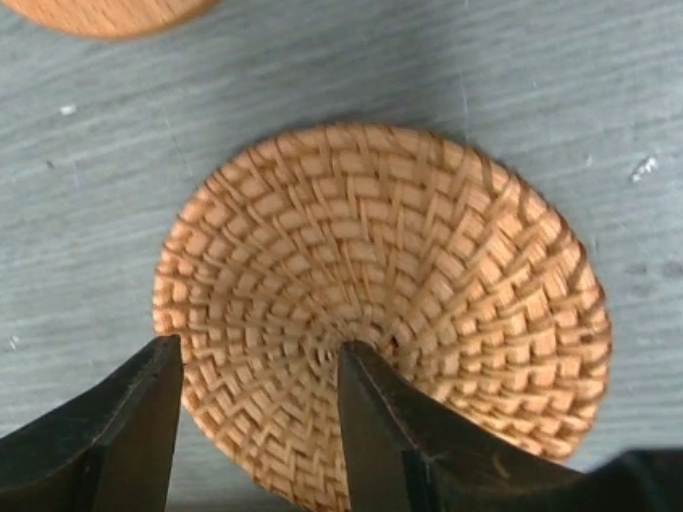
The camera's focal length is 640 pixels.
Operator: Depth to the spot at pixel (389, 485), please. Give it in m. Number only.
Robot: 0.086
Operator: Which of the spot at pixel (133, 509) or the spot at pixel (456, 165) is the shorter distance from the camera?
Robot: spot at pixel (133, 509)
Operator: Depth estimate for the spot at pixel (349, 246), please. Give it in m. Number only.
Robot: 0.140
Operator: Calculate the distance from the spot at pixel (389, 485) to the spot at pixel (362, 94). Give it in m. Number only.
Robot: 0.080
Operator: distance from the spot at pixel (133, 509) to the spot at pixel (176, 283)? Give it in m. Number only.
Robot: 0.068
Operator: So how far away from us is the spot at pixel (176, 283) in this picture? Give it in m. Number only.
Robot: 0.151
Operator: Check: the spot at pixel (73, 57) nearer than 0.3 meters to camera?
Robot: Yes.
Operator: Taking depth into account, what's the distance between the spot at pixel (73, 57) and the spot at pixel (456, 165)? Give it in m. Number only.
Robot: 0.090
